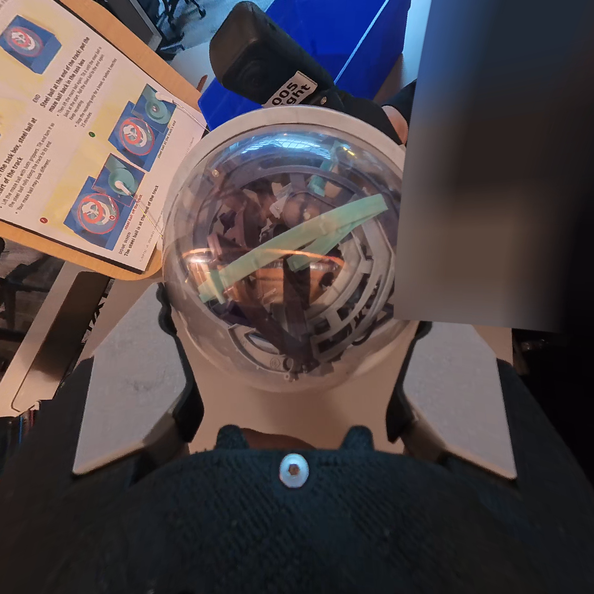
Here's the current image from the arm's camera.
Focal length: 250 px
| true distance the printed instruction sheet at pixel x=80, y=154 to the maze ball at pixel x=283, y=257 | 15 inches. |
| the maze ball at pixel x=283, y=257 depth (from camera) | 4 inches. |
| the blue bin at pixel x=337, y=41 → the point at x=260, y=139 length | 21 inches. |
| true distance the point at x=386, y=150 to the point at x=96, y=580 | 6 inches. |
